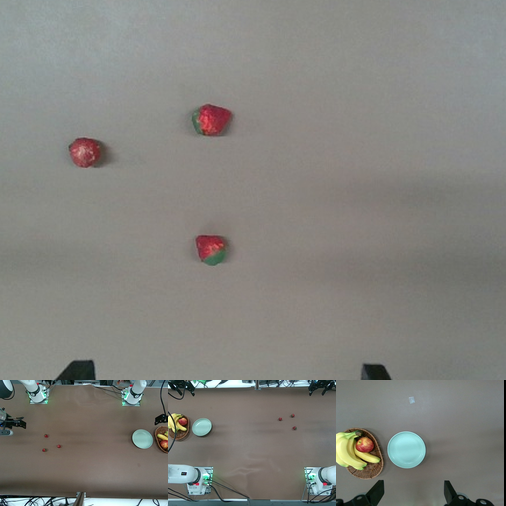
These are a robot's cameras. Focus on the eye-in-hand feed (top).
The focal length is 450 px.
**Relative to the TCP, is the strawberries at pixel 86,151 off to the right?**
No.

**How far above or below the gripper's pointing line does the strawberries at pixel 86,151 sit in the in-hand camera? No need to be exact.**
3 in up.

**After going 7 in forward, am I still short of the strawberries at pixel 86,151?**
Yes.

